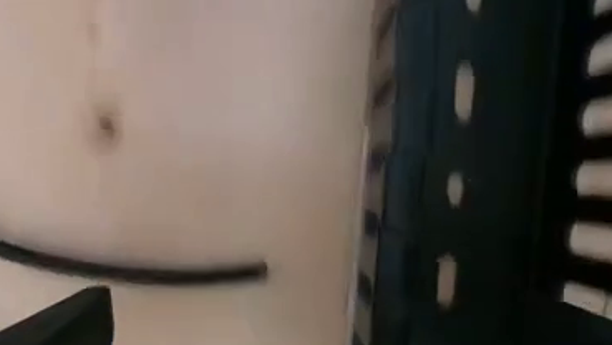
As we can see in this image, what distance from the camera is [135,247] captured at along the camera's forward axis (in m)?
0.140

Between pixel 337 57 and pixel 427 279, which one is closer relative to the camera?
pixel 427 279

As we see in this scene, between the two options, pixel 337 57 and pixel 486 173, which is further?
pixel 337 57

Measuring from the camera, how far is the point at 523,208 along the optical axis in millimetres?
126

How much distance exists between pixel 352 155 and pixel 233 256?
4.2 cm

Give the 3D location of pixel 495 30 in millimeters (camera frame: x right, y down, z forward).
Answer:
(42, -31, 127)

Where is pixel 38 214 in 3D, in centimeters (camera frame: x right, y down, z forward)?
(-7.2, 1.1, 13.8)

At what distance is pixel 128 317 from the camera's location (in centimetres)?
13.9

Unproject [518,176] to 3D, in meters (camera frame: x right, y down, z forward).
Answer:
(0.048, 0.001, 0.126)

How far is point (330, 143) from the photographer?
0.145m

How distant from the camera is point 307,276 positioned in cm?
14.3

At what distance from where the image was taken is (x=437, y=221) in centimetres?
12.2

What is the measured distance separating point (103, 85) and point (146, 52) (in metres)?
0.014

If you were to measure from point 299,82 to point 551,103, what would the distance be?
0.060 meters

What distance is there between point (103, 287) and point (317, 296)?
0.062 metres

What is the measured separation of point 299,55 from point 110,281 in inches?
3.09

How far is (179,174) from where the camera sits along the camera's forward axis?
14.1 cm

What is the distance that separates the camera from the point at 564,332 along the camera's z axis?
8.8 centimetres

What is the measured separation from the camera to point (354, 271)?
144 millimetres

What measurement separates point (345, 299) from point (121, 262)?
6.1cm

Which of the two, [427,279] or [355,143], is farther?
[355,143]
